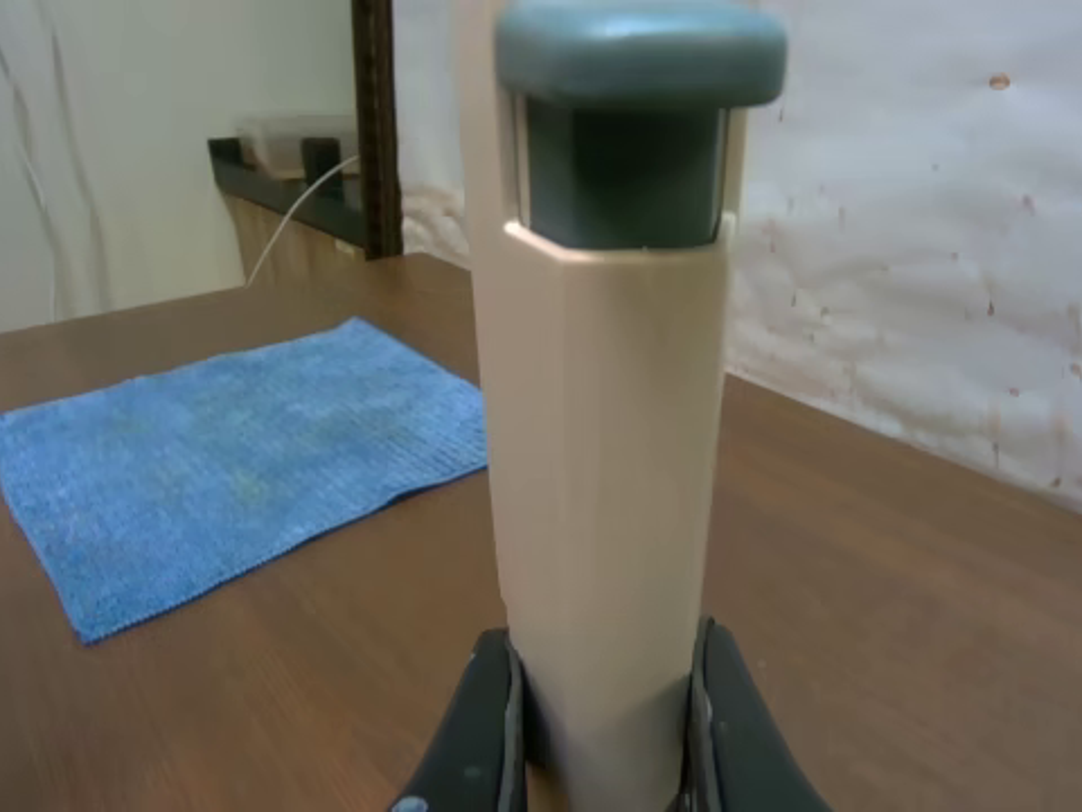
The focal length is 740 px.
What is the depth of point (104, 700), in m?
0.327
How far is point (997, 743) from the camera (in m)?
0.319
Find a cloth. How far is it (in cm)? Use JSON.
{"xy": [181, 472], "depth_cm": 48.4}
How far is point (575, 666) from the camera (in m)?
0.079
